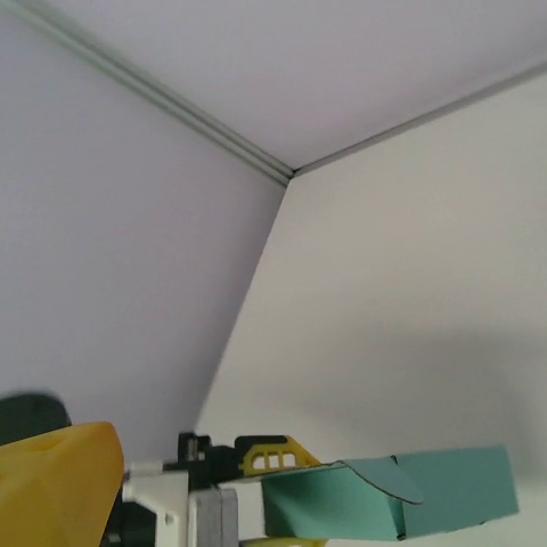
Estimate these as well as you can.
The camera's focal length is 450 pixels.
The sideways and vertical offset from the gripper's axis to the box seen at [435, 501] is 2.1 in to the right and 5.5 in down.
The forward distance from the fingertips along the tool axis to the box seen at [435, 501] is 3.5 in.
